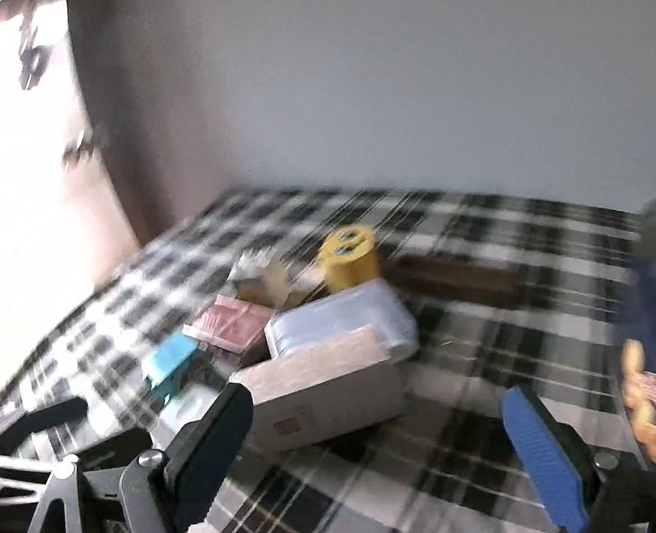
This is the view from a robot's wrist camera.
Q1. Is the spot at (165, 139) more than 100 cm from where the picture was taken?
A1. no

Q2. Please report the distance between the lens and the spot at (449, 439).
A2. 14.1 cm

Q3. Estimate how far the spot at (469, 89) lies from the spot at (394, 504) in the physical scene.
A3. 36.0 cm

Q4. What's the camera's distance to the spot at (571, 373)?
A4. 14.6 cm

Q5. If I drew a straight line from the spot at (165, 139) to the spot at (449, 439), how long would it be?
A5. 74.5 cm

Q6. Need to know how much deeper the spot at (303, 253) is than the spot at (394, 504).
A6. 21.1 cm

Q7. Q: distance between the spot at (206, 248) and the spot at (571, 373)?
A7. 40.0 cm

